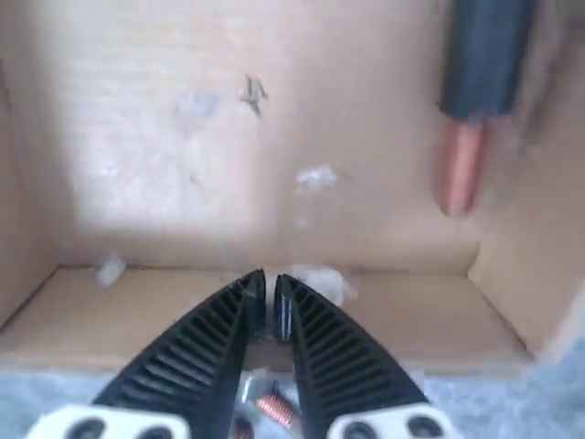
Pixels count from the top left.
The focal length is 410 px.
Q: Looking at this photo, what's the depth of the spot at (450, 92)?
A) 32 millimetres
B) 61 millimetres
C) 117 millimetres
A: C
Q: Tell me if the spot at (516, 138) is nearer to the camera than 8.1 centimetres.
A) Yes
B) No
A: B
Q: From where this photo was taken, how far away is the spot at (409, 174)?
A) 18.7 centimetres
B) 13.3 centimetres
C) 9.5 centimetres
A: B
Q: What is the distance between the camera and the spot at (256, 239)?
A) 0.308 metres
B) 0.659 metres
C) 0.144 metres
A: C
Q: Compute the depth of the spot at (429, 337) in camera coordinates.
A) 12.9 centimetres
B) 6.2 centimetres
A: A
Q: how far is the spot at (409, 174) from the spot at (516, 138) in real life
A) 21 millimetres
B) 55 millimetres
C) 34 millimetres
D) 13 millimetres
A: C
